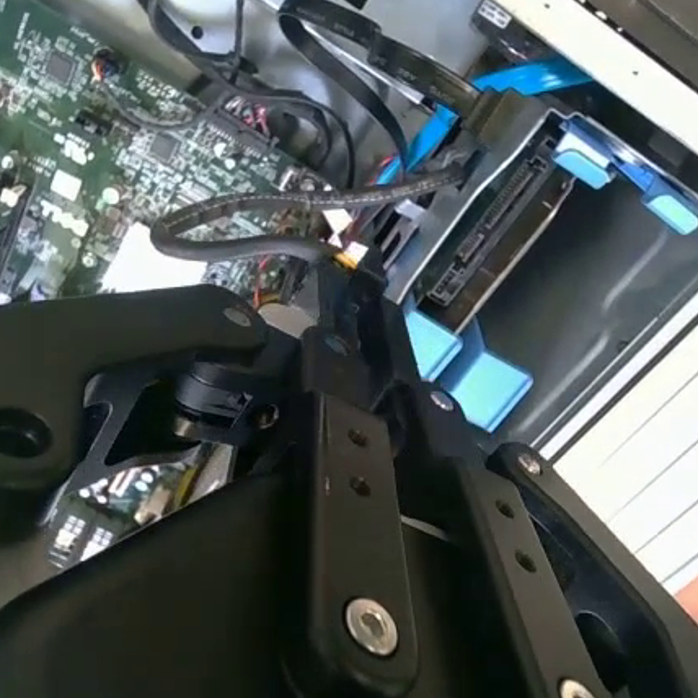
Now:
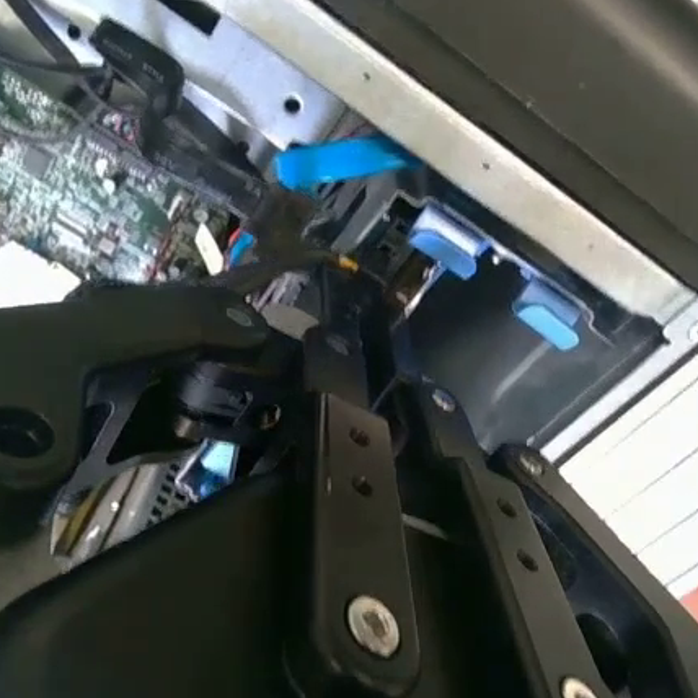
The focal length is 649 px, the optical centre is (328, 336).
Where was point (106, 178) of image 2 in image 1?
[226, 158]
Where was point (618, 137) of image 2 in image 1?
out of view
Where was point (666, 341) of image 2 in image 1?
out of view
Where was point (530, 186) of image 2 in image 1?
[669, 87]
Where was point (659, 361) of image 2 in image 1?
out of view
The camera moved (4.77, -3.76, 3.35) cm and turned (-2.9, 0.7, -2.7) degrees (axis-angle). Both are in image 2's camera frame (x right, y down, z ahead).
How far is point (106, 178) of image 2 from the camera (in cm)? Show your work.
Match in image 1: (226, 158)
Lens distortion: small
Without the rotation = (226, 158) rotated by (2.9, -0.7, 2.7) degrees = (226, 117)
Parallax in x = 226 − 106 = 120 px
Pixels from centre = 226 − 328 = -102 px
Depth = (focal length × move right − pixels from centre × move ahead) ÷ parallax = (649 × 4.77 − (-102) × 3.35) ÷ 120 = (3095.73 − (-341.7)) ÷ 120 = 3437.43 ÷ 120 = 28.6 cm
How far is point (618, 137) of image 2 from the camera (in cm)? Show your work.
Match in image 1: out of view, so can't triangulate
Depth ≈ 12.0 cm
